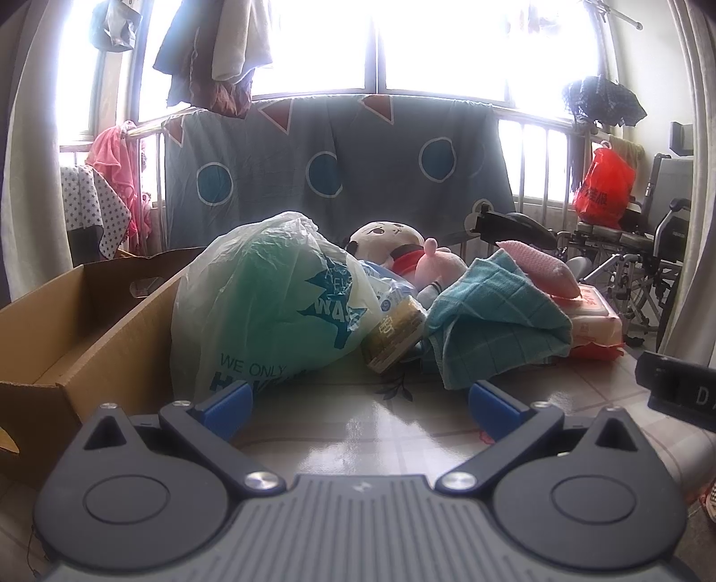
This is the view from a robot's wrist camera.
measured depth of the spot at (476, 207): 154.6 centimetres
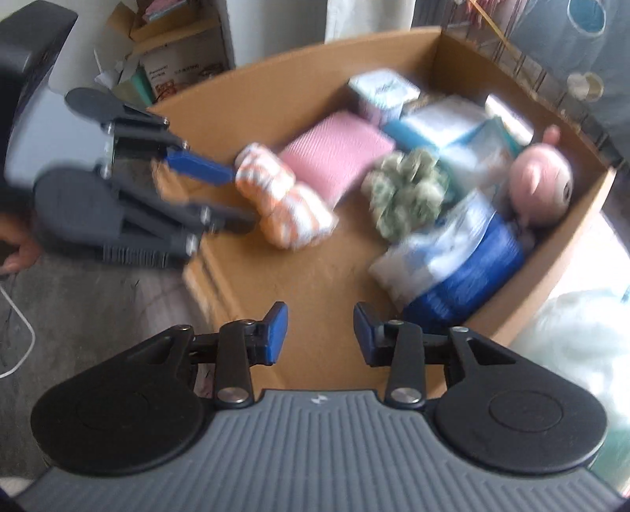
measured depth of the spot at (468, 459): 3.8 centimetres
